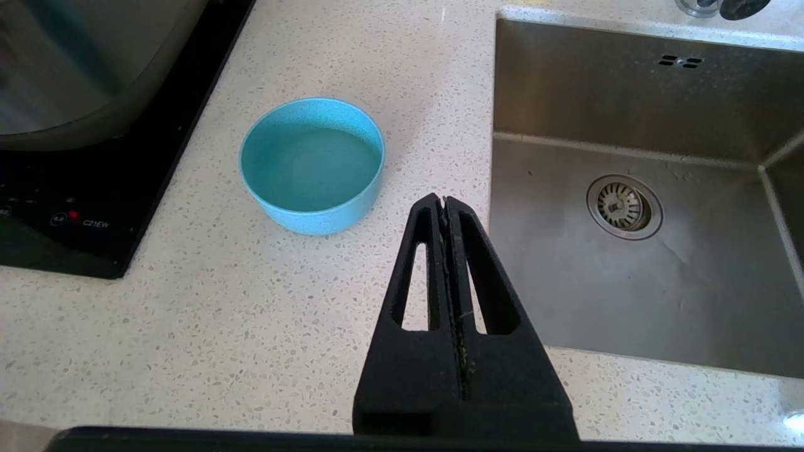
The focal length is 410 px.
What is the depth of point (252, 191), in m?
0.330
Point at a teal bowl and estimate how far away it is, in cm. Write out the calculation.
Location: (314, 148)
Edge pixels: (240, 166), (382, 166)
Size in the image = 382 - 240 = 142 px
Real size ≈ 12.3 cm
Distance from the camera = focal length · real size / size in the image = 410 · 12.3 / 142 = 35.5 cm
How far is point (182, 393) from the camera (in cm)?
30.2
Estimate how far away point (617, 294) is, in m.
0.569
